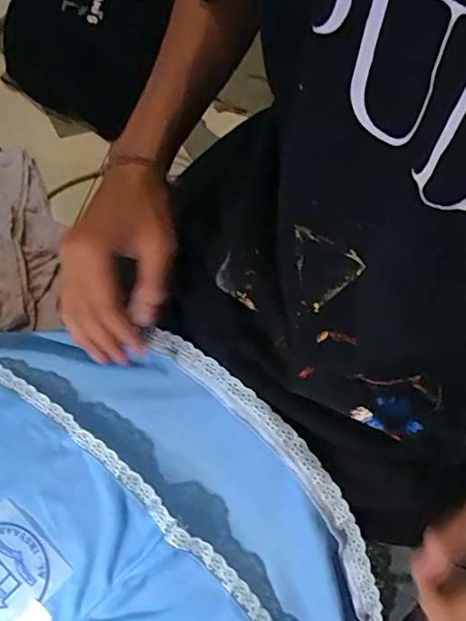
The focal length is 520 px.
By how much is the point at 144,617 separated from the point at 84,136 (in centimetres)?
111.7

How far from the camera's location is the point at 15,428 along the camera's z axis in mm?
408

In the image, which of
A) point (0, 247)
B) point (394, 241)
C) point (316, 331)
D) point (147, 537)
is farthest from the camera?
point (0, 247)

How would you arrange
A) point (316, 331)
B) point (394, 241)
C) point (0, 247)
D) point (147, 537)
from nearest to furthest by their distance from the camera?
point (394, 241)
point (316, 331)
point (147, 537)
point (0, 247)

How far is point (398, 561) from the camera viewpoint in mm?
398

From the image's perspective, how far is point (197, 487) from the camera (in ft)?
1.338

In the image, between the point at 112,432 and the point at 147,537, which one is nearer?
the point at 147,537

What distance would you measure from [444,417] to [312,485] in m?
0.103

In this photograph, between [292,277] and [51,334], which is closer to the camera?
[292,277]

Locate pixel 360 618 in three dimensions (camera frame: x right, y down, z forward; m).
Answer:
(0.100, 0.241, 0.385)

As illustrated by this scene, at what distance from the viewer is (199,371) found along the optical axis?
40.4 centimetres

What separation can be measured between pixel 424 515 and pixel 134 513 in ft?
0.719

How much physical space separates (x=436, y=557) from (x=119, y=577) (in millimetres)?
222

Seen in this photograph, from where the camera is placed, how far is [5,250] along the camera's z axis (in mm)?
1054

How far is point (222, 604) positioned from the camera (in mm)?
360

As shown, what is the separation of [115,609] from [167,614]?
3.9 centimetres

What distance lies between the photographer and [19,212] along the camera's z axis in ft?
3.660

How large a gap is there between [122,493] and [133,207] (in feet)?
0.709

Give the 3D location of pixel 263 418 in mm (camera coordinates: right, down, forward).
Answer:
(23, 81, 379)

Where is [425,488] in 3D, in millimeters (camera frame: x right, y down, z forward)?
(139, 130, 371)

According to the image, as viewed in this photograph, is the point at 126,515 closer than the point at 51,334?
Yes

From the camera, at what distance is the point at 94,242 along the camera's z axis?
360 mm

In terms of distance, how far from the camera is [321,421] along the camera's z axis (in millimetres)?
374
